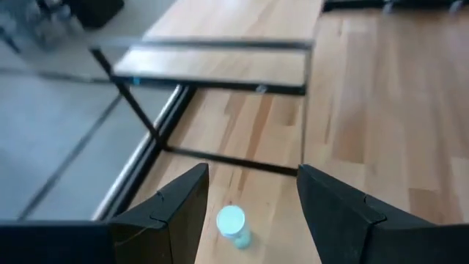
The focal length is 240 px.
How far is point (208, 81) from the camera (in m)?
0.202
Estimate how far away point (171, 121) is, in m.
0.368
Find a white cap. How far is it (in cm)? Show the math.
Position in the image: (230, 217)
Edges: (230, 205), (230, 237)
Apparent span = 237 - 205 = 32 px
Physical span ≈ 2.7 cm
Depth = focal length × physical span / apparent span = 240 × 2.7 / 32 = 20.2 cm
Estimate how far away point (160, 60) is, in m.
0.232
